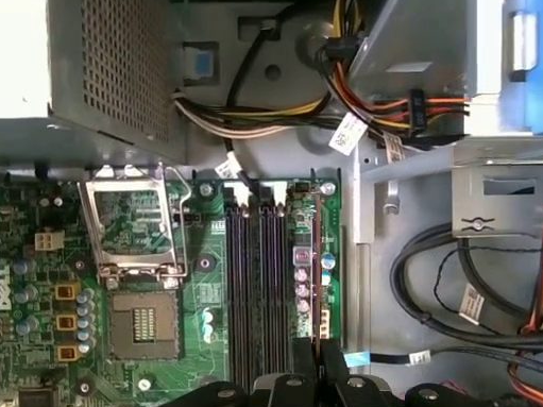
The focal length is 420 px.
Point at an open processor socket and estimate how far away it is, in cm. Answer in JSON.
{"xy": [142, 328], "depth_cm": 25.1}
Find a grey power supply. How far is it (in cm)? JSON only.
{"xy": [106, 57], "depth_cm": 14.0}
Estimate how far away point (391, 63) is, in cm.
18.3
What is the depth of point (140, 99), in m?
0.175
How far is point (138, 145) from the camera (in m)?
0.172
